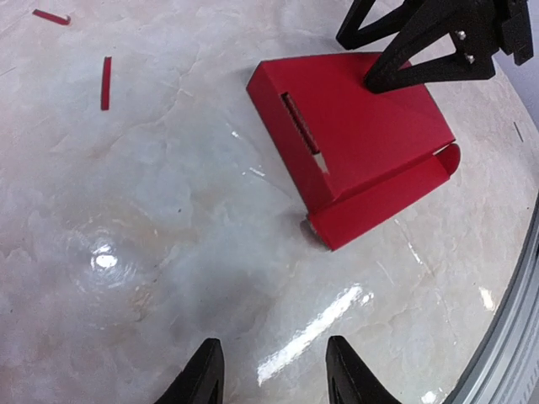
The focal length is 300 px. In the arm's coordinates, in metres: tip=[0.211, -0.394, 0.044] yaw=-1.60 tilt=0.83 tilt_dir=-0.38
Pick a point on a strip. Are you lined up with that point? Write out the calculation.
Strip: pixel (64, 21)
Going straight down, the gripper lands at: (245, 336)
Error right in the picture ≈ -0.127 m
Error up in the picture ≈ 0.174 m
Picture right, in the arm's axes = (cos(yaw), sin(yaw)) = (cos(-1.60), sin(-1.60)) = (-0.029, -1.000)
Picture up, in the arm's axes = (-sin(yaw), cos(yaw)) = (1.000, -0.029)
Move = error right × picture right + error up × picture up = -0.127 × (-0.029, -1.000) + 0.174 × (1.000, -0.029) = (0.178, 0.122) m
Goal = tip + move = (0.211, -0.394) + (0.178, 0.122) = (0.389, -0.272) m
Length of the move = √(0.178² + 0.122²) = 0.216 m
Lined up (within 0.02 m)? 0.216 ≥ 0.02, so no
